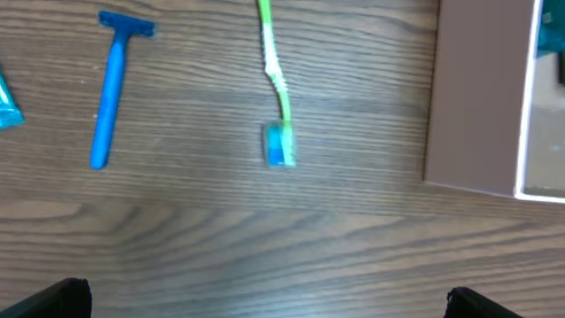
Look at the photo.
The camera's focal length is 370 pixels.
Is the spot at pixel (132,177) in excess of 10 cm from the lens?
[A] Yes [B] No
A
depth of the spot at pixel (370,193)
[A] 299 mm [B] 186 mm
A
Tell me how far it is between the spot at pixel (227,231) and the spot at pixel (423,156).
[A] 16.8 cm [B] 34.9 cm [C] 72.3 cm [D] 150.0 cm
A
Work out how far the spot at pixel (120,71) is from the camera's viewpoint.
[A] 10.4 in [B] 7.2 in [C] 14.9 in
A
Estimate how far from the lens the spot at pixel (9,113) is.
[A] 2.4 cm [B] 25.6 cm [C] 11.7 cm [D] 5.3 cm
B
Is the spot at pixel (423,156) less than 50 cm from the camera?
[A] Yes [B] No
A
